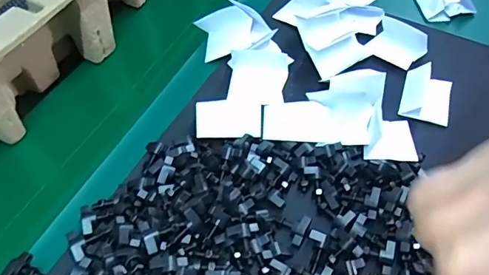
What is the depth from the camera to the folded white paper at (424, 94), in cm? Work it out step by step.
Edge pixels: (430, 62), (417, 120)
Physical size parallel to the image plane ≈ 6.2 cm
Size in pixels = √((430 − 417)² + (120 − 62)²) = 59 px
Focal length ≈ 440 px
Distance = focal length × physical size ÷ size in pixels = 440 × 6.2 ÷ 59 = 46.2 cm
